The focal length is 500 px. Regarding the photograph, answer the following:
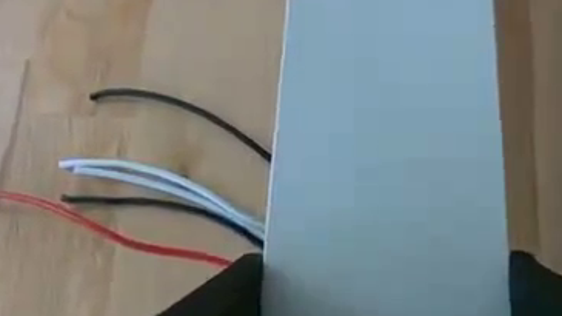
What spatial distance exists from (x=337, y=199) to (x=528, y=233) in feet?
0.231

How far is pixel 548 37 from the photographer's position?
0.488 feet

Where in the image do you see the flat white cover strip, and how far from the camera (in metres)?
(387, 127), 0.104 metres

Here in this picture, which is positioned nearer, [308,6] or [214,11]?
[308,6]

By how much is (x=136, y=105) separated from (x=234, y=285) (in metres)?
0.105

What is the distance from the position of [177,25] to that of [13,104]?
65 millimetres

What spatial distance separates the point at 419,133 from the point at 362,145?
12 millimetres

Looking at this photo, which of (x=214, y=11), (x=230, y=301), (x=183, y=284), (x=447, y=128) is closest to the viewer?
(x=230, y=301)

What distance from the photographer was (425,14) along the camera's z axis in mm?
112

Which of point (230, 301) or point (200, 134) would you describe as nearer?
point (230, 301)

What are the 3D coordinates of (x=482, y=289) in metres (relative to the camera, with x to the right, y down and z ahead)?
(0.039, 0.025, 0.092)

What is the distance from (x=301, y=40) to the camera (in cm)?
11.4

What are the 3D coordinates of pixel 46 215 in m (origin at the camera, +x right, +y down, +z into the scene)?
(-0.077, 0.019, 0.173)

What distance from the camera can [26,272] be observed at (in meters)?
0.169

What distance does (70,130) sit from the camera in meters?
0.179

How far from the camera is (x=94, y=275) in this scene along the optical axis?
6.44 inches

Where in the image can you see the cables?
[170, 204]

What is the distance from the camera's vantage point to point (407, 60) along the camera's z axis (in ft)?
0.357

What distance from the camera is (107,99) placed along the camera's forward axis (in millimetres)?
179
